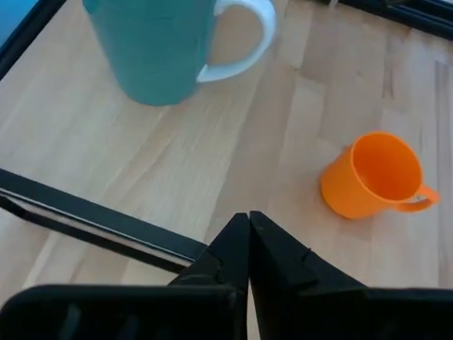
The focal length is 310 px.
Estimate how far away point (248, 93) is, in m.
0.27
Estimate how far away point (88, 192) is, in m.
0.22
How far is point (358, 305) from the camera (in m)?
0.04
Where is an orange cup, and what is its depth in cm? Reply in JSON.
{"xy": [355, 176], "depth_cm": 32.0}
